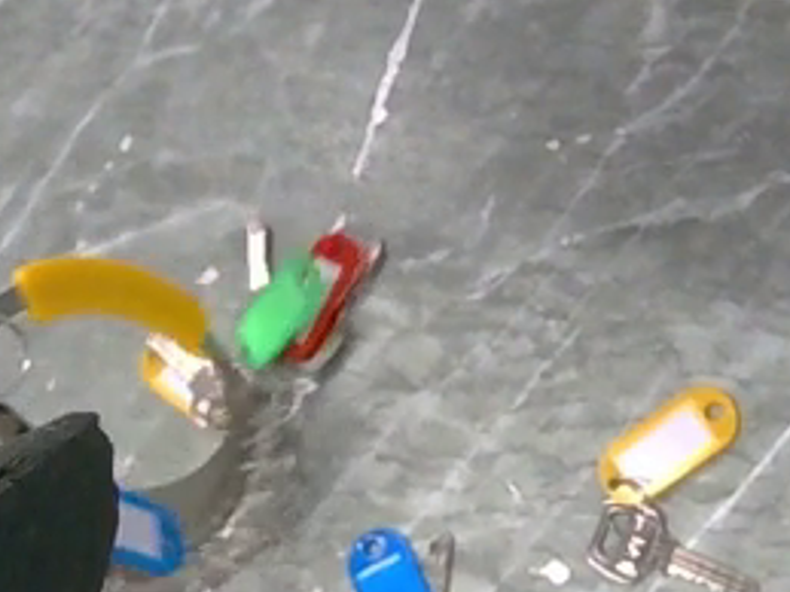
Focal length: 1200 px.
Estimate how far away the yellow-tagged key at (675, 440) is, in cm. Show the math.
Real size ≈ 4.8 cm
Edges: (608, 489), (731, 400)
Size in pixels = √((731 − 608)² + (489 − 400)²) = 152 px
Distance = focal length × real size / size in pixels = 1200 × 4.8 / 152 = 37.9 cm
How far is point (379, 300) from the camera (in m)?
0.424
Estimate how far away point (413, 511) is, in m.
0.402
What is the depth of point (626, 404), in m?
0.391
